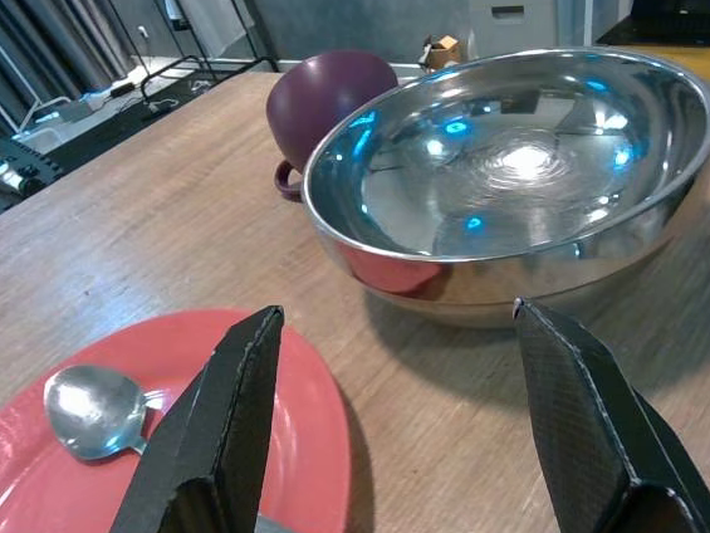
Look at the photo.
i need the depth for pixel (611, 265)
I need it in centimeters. 16.8 cm
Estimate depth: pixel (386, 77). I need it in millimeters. 310 mm
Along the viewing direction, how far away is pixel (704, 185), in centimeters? 17.3 cm
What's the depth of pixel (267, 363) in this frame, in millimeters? 94 mm
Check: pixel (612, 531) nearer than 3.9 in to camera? yes
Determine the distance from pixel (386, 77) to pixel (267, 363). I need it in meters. 0.257 m
